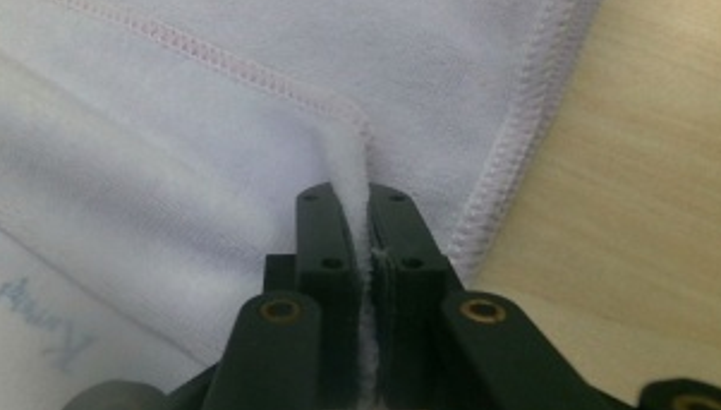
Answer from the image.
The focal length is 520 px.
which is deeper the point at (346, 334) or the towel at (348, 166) The towel at (348, 166)
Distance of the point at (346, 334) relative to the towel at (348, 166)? 4.2 cm
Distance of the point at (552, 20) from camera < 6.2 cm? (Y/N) N
